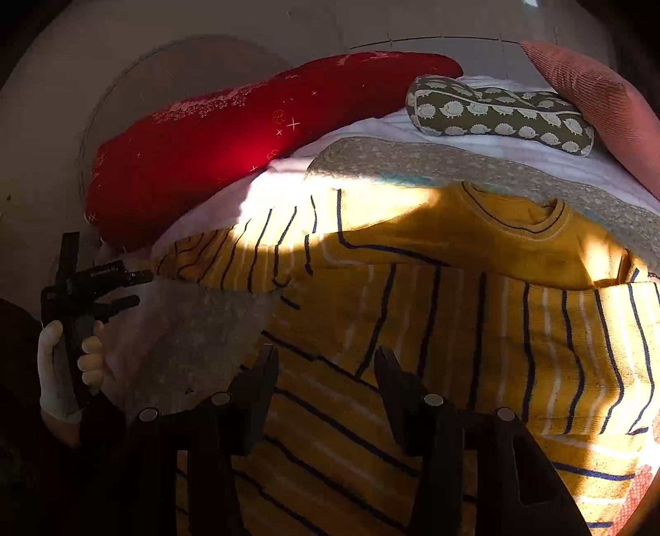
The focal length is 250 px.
(1) From this vantage point, how far off is point <225, 395>, in inches? Leave out the unit.
Solution: 3.0
(2) Point <444, 330> — depth, in inches? Leave out the unit.
Solution: 7.1
(3) How far off is point <150, 438> from whoever took this picture, in inches? Leave out the unit.
Solution: 2.0
(4) Give me the range from the camera to point <491, 143>. In inches, please. Leave out the unit.
Solution: 12.9
(5) Please tell me the depth of point <472, 265> as seen from the camera. In inches, please. Leave out the unit.
Solution: 7.8
(6) How far does the camera sit from point <396, 212>, in inches? Leave out the unit.
Solution: 10.7
